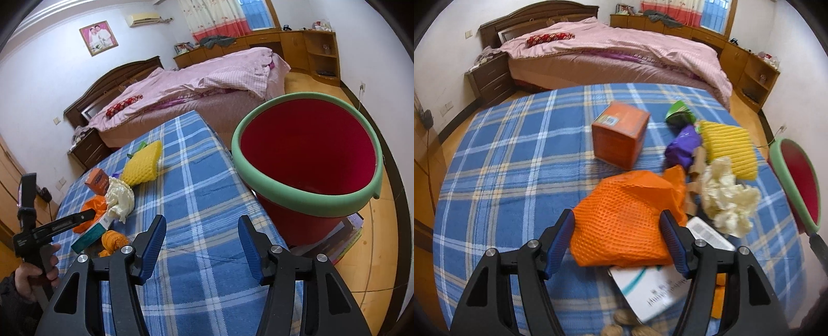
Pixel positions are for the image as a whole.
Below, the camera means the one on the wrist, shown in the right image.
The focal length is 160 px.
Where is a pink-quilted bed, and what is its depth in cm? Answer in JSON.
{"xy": [611, 51], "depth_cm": 72.6}
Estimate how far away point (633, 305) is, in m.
0.073
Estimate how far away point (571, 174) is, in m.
0.164
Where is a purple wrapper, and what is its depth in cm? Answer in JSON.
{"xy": [683, 147], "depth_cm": 16.0}
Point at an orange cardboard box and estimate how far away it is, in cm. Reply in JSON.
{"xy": [620, 134], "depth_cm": 13.4}
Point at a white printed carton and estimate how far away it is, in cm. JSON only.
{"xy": [647, 292], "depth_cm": 8.0}
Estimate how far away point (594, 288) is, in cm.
10.3
